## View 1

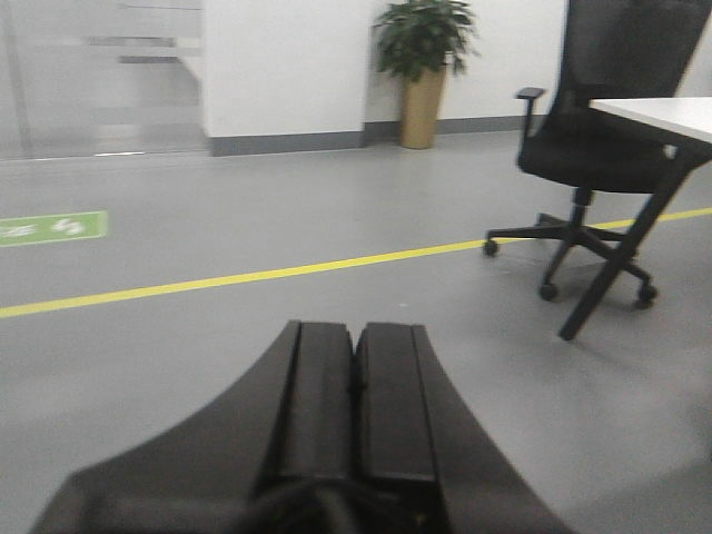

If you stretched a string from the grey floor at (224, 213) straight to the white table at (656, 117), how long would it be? 1.70m.
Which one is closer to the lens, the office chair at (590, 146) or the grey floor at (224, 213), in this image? The office chair.
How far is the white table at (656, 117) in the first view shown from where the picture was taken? 1.38m.
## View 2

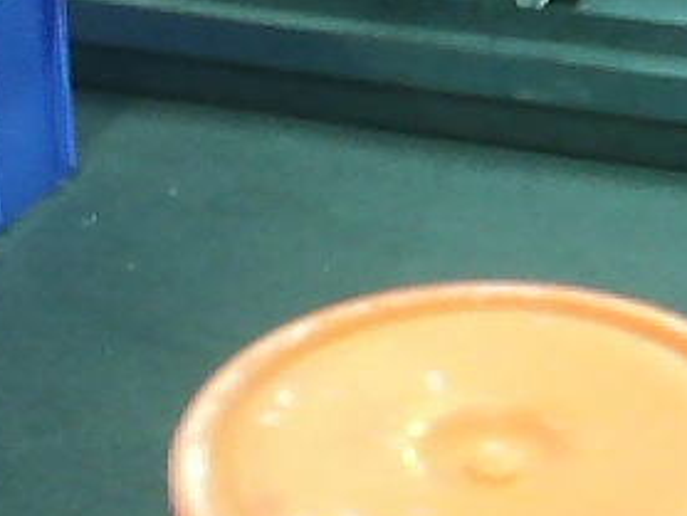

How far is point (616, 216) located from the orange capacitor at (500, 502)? 0.82m.
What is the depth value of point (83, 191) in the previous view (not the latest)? 2.57m.
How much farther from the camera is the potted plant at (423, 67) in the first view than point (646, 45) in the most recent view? 2.34m.
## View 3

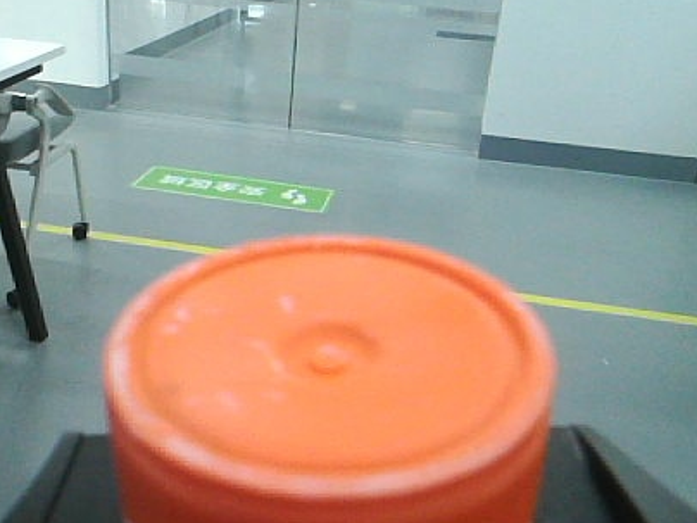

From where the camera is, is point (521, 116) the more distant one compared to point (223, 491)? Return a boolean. True
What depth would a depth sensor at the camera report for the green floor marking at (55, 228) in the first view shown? 2.19m.
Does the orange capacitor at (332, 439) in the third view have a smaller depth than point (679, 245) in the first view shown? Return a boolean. True
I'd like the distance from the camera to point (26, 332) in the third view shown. 2.16m.
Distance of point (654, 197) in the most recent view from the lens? 3.61m.
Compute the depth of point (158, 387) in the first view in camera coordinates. 1.39m.
